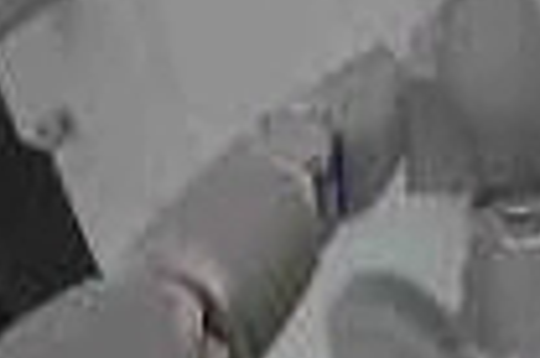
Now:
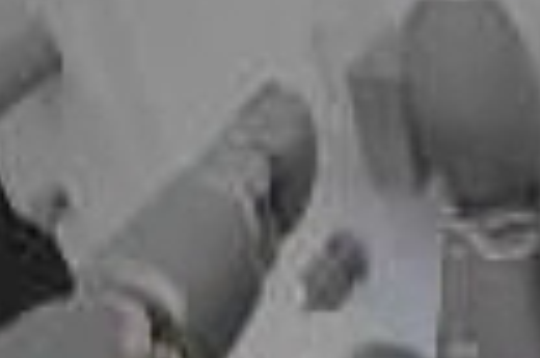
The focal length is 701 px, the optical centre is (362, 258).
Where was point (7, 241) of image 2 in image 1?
[5, 155]
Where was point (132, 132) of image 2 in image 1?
[145, 51]
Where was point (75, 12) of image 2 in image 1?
out of view
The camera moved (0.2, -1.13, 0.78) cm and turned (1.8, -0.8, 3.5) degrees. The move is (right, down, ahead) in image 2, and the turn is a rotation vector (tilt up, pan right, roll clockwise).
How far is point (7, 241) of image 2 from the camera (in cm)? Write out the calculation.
Match in image 1: (5, 155)
Lens distortion: too large to triangulate
Depth ~ 41.9 cm
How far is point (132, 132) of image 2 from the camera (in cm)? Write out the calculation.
Match in image 1: (145, 51)
Lens distortion: too large to triangulate
Depth ~ 21.8 cm
